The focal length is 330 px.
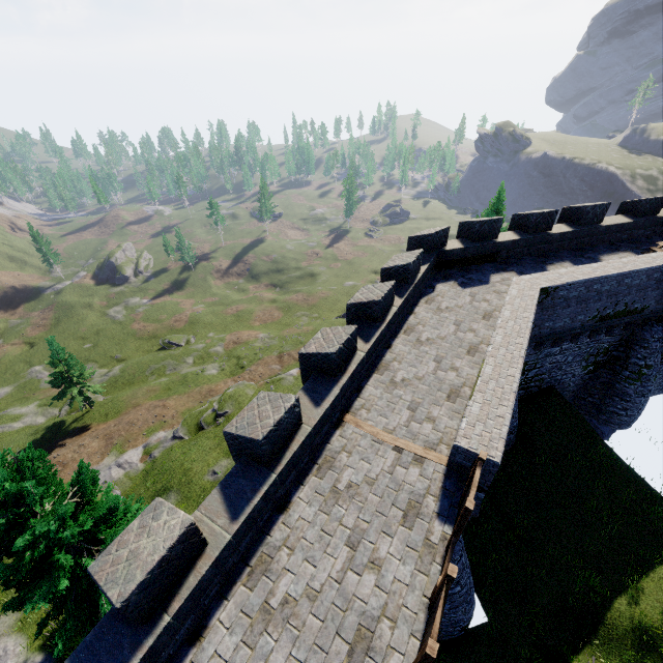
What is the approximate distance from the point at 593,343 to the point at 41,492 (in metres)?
23.3

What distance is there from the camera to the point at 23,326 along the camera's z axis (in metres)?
61.5

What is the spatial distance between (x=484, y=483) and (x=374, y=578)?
3245mm

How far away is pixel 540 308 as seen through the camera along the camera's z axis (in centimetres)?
1305

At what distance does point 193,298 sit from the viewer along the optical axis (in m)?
70.0

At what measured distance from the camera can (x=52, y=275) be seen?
255 ft

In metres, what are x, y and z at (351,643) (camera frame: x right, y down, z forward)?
(0.35, 5.35, 5.68)

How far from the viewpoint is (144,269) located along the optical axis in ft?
254

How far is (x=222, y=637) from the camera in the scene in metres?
5.79

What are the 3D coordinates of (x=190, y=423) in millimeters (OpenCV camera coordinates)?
(-13210, 8565, 30969)

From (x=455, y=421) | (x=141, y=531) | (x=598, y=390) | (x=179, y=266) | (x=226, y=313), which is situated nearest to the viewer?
(x=141, y=531)

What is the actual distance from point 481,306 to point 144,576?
1306 centimetres

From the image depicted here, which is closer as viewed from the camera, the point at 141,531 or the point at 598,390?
the point at 141,531

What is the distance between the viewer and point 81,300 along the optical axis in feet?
219

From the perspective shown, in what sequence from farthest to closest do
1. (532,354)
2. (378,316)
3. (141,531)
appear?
1. (532,354)
2. (378,316)
3. (141,531)

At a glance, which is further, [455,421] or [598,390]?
[598,390]

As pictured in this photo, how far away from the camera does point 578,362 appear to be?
17.0 meters

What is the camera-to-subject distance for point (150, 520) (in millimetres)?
5738

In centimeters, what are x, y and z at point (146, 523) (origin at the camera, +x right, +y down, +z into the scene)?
(-319, 331, 571)

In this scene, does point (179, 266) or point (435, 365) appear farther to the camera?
point (179, 266)

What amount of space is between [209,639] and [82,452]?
34890mm

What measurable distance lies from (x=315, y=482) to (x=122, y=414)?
3814 cm

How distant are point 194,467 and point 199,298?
50.9m
